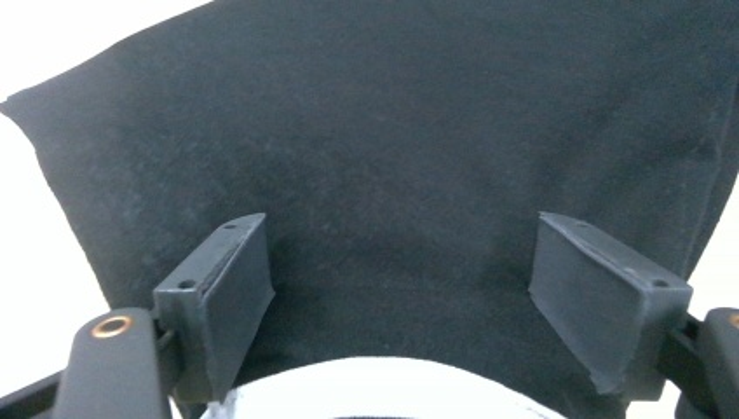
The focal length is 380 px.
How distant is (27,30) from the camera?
7.32 inches

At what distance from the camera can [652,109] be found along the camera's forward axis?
6.31 inches

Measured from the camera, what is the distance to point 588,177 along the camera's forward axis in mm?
145

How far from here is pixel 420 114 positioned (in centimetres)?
16.2

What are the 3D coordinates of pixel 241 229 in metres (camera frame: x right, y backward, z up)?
(-0.032, -0.093, -0.005)

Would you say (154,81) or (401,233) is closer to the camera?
(401,233)

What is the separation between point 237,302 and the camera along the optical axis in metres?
0.082

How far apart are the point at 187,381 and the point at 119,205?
90 mm

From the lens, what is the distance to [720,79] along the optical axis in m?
0.164

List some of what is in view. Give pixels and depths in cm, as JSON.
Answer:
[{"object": "black cloth", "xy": [393, 157], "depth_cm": 15.0}]

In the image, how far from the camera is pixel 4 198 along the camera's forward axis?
0.480 ft

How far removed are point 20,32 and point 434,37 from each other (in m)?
0.203

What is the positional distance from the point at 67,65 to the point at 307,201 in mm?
136

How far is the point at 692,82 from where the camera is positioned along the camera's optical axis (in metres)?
0.165

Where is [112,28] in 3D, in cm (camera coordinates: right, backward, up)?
(-12.8, -18.6, 9.0)

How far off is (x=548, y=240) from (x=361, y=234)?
61 millimetres

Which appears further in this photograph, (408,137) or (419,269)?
(408,137)

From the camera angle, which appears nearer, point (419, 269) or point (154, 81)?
point (419, 269)
